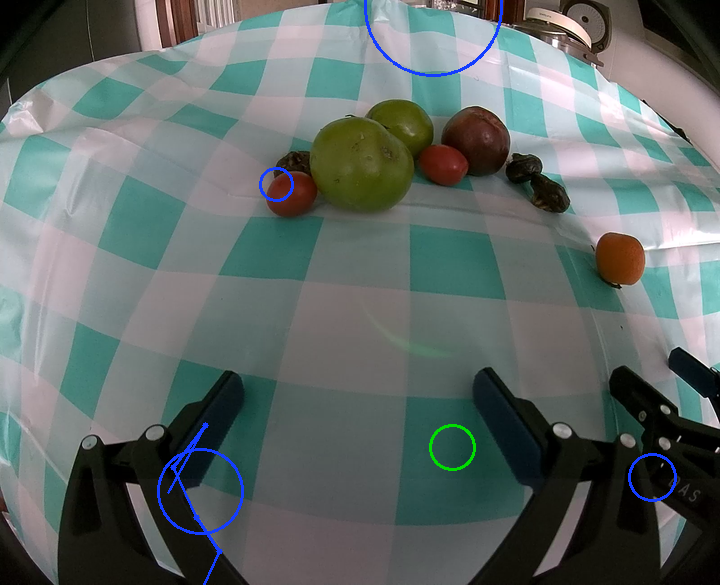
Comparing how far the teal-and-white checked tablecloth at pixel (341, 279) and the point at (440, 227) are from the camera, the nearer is the teal-and-white checked tablecloth at pixel (341, 279).
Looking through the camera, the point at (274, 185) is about 14.6 centimetres away.
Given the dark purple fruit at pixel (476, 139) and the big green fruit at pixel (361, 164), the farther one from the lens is the dark purple fruit.
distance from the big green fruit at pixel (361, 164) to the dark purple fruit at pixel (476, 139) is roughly 10.9 centimetres
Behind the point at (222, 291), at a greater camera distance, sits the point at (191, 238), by 2.5 centimetres.
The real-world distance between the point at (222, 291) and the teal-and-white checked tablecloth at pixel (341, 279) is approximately 6.0 centimetres.
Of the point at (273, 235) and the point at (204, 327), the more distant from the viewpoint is the point at (273, 235).
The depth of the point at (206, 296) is 12.6 centimetres.
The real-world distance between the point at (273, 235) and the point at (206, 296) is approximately 5.2 centimetres.
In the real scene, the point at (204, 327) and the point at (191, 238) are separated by 7.2 centimetres, point to point.
